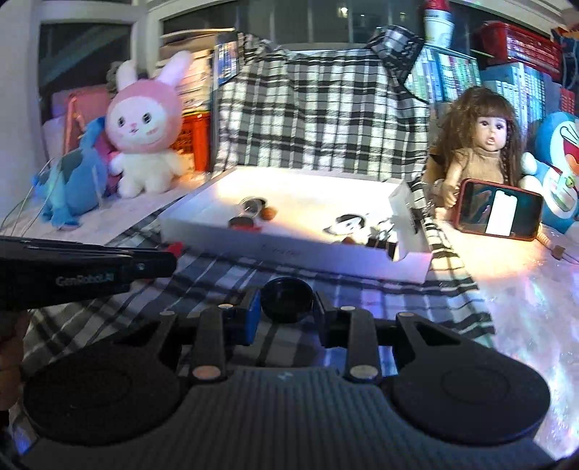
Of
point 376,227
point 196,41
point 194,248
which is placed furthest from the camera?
point 196,41

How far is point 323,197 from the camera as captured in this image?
417 millimetres

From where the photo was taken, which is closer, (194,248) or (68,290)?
(68,290)

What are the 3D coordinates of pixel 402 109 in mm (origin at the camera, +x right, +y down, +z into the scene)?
(202, -211, 404)

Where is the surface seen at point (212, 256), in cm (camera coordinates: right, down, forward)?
(-7.9, 2.8, 28.1)

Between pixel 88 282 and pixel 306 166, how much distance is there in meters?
0.414

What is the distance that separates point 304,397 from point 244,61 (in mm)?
558

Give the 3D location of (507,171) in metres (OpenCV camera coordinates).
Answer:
(0.375, -0.099, 0.337)

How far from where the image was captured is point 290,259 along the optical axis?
0.854 feet

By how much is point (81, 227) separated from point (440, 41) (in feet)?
2.707

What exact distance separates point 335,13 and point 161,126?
1.975 ft

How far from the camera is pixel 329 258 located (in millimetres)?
248

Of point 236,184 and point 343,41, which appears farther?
point 343,41

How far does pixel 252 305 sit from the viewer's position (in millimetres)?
107

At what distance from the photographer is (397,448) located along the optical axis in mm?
32

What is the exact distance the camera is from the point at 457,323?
181 millimetres

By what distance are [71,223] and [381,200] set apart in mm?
511

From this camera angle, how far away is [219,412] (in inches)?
1.68

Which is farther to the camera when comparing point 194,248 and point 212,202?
point 212,202

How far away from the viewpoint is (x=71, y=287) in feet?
0.261

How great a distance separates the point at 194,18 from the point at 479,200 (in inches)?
37.70

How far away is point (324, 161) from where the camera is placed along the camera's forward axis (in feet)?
1.488

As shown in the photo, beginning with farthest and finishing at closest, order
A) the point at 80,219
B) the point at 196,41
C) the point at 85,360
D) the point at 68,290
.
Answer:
the point at 196,41
the point at 80,219
the point at 68,290
the point at 85,360
